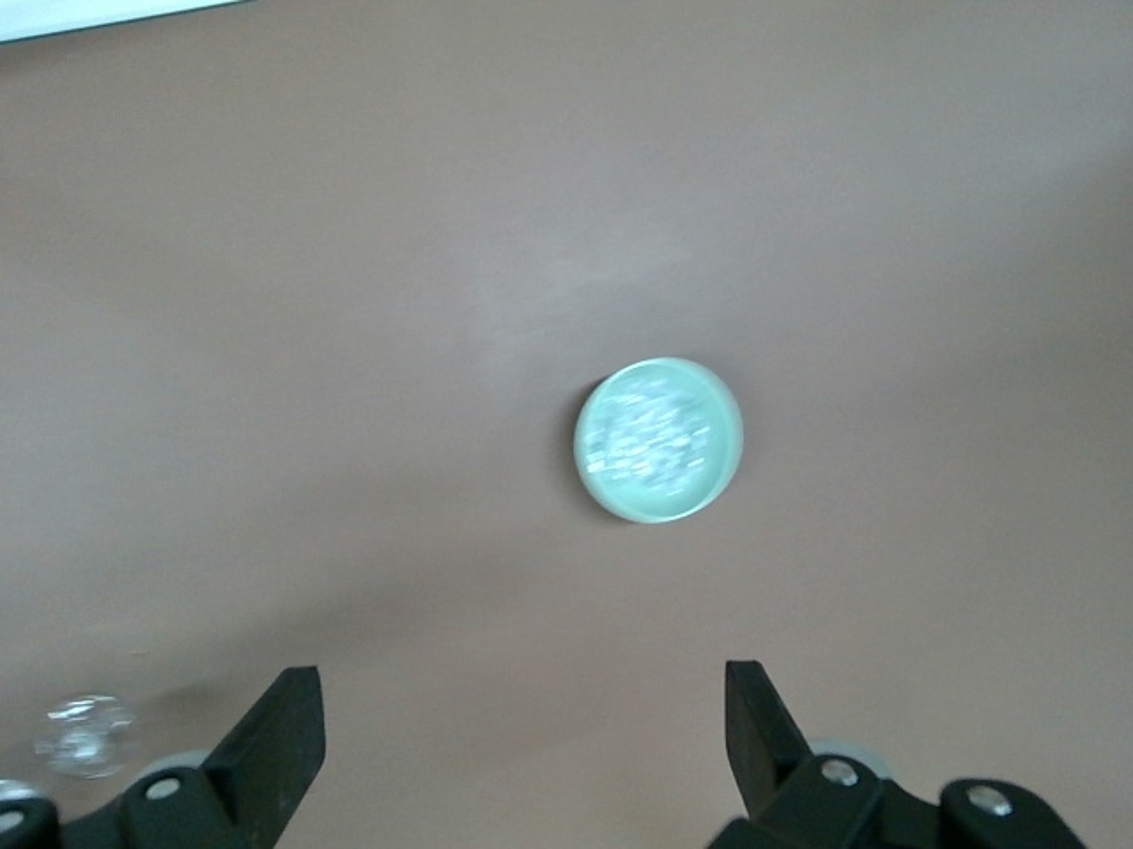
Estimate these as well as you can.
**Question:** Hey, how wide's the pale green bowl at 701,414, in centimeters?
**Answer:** The width of the pale green bowl at 701,414 is 14.3 cm.

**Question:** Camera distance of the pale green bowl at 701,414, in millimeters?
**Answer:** The range from the camera to the pale green bowl at 701,414 is 592 mm.

